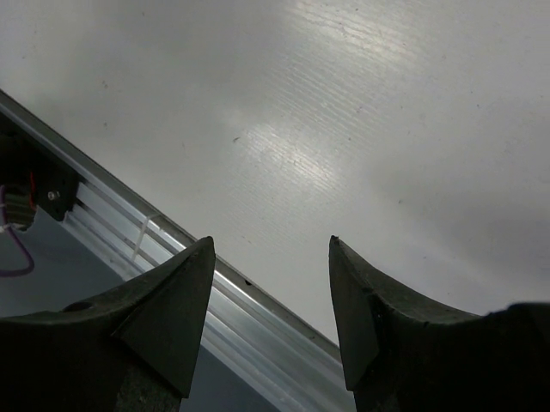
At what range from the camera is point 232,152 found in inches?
11.78

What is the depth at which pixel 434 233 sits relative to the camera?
244 mm

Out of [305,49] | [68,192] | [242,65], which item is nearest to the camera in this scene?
[305,49]

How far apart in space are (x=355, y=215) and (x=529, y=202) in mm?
115

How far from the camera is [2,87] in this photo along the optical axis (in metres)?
0.414

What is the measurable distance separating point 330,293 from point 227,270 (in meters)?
0.103

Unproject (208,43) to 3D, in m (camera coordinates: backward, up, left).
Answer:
(-0.288, 0.138, 0.063)

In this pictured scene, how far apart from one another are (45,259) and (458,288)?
0.487 metres

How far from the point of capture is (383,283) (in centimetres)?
9.2

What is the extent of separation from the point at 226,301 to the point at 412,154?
0.220 meters

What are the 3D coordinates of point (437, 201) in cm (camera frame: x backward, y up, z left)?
(-23.9, 0.2, -11.1)

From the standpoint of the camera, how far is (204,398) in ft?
1.222

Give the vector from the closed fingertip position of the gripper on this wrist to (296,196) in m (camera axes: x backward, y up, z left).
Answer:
(-0.133, 0.024, -0.017)

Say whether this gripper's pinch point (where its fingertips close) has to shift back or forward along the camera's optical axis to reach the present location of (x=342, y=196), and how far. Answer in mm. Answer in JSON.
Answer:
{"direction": "forward", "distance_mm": 117}

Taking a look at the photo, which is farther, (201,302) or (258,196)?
(258,196)

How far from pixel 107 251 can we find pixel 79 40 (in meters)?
0.229

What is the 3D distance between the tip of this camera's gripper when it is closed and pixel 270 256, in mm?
158

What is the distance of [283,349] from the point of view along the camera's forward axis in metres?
0.318

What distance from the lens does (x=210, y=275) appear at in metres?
0.142

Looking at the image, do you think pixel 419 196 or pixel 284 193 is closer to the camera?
pixel 419 196

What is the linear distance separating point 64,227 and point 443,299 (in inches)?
16.80

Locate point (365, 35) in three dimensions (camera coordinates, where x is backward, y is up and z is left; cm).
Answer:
(-23.7, 11.9, -5.9)

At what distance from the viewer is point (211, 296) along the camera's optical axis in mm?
341

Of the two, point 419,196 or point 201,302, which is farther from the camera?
point 419,196

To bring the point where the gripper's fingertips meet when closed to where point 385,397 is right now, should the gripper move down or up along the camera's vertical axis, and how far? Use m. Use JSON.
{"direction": "down", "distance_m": 0.023}

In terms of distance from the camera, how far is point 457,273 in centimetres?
24.3

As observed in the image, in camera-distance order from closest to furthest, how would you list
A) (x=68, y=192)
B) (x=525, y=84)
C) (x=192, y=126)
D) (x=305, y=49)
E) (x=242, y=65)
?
(x=525, y=84) < (x=305, y=49) < (x=242, y=65) < (x=192, y=126) < (x=68, y=192)
